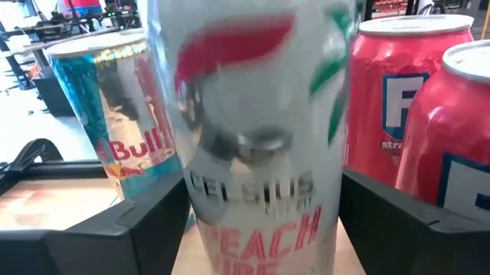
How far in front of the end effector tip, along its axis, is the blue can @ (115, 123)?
Counting only the direction the gripper points, the blue can @ (115, 123) is ahead of the jaw tips by 3.3 cm.
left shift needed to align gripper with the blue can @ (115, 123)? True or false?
true
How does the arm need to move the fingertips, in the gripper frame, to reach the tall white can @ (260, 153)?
For the tool tip to get to the tall white can @ (260, 153), move it 0.7 cm to the left, 2.9 cm up and 3.5 cm back.
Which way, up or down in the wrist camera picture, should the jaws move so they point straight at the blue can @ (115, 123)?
From the wrist cam's viewpoint, getting the tool on the blue can @ (115, 123) means going up.
